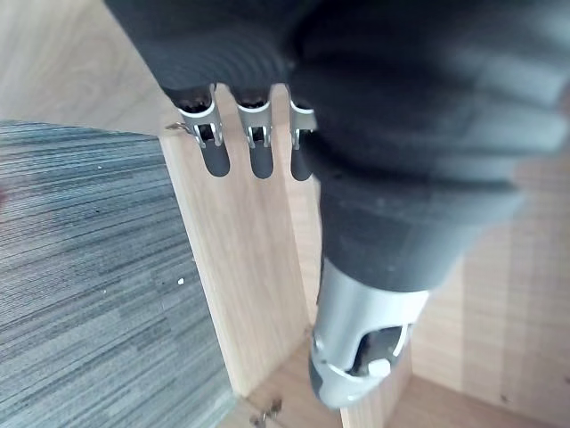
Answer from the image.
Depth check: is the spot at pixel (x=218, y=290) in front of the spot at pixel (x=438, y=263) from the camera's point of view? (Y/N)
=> N
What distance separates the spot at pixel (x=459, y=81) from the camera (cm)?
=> 4.9 centimeters
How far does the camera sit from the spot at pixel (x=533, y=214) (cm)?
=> 54.1 centimeters
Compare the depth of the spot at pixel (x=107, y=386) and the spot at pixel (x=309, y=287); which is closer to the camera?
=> The spot at pixel (x=107, y=386)
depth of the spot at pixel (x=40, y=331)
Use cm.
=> 54.2 centimeters
